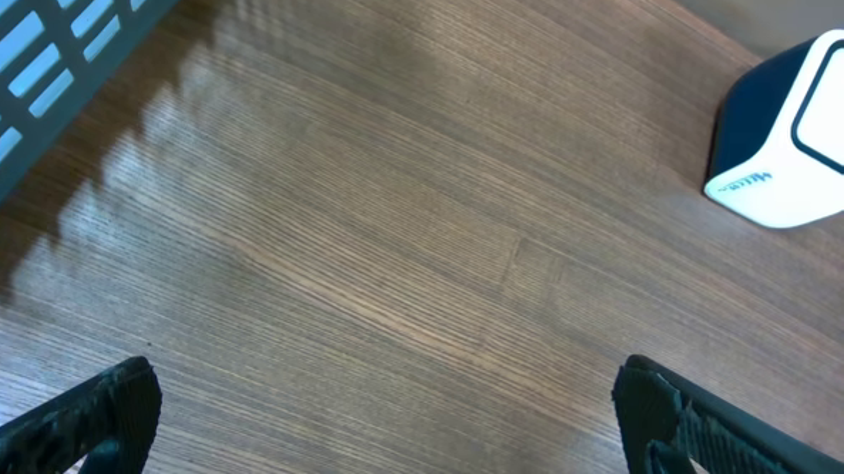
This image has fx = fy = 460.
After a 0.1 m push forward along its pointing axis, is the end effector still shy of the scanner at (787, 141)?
Yes.
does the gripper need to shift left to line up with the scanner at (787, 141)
No.
